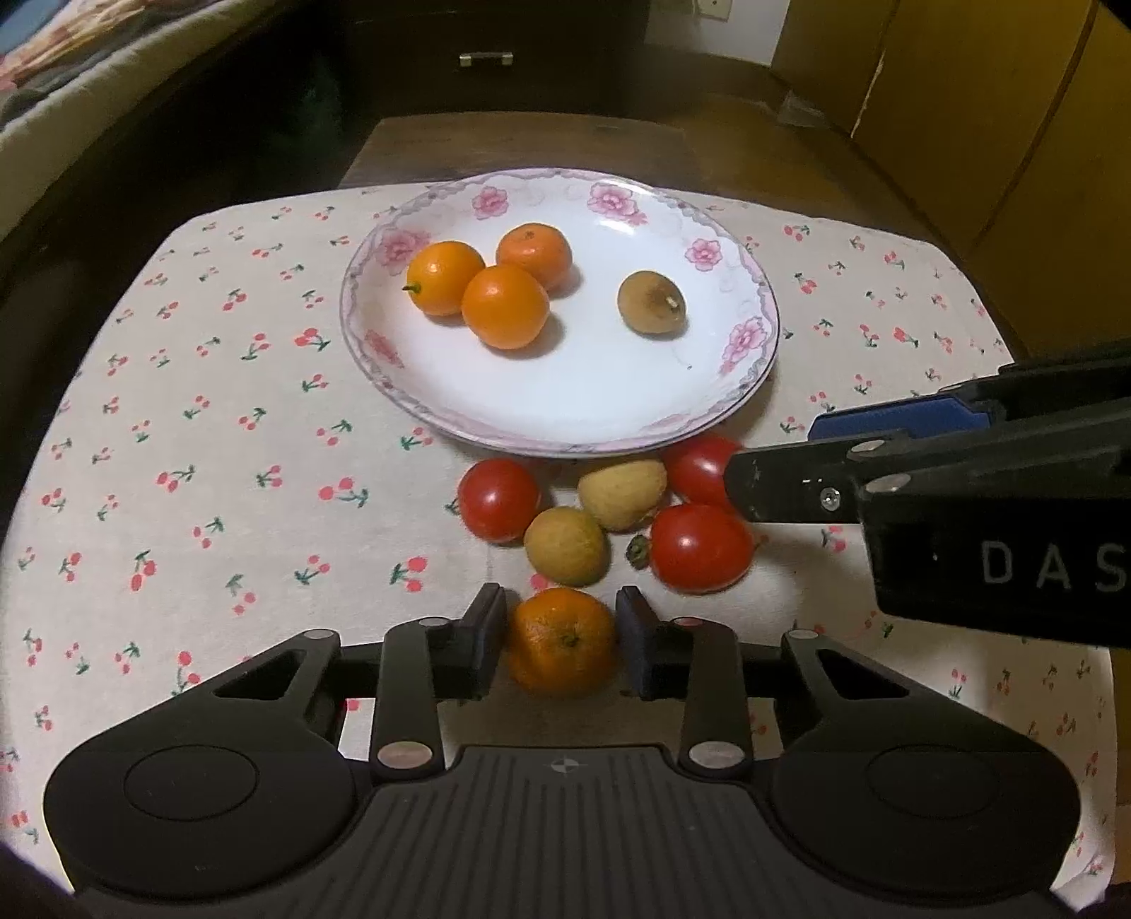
Q1. For an observer way out past the brown fruit seen at (x=652, y=302) and the orange seen at (x=563, y=642), facing the camera, which would be the foreground object, the orange seen at (x=563, y=642) or the brown fruit seen at (x=652, y=302)?
A1. the brown fruit

Q2. Sorting detections by x ascending, would the cherry-print cloth seen at (x=213, y=439) come after or before an object sitting exactly at the image centre?
A2. before

Q3. If a photographer sorted just the orange seen at (x=563, y=642) and the brown fruit seen at (x=652, y=302) into near and far layers, would the brown fruit seen at (x=652, y=302) go in the foreground or the background?
A3. the background

Q4. After flipping this image so top swaps with bottom, is the cherry-print cloth seen at (x=213, y=439) on the right or left?
A4. left

Q5. If you slide a card upward over the picture from the bottom, which of the brown fruit seen at (x=652, y=302) or the orange seen at (x=563, y=642) disappears later?
A5. the brown fruit

